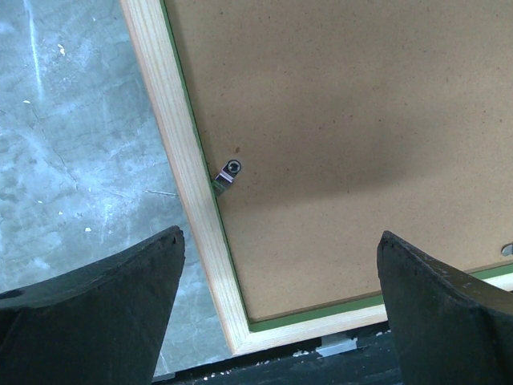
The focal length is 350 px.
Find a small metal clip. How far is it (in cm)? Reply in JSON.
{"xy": [226, 176], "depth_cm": 18.3}
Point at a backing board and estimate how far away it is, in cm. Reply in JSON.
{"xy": [424, 119], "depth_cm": 18.9}
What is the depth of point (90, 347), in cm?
8.1
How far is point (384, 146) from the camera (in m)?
0.192
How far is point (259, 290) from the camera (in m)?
0.214
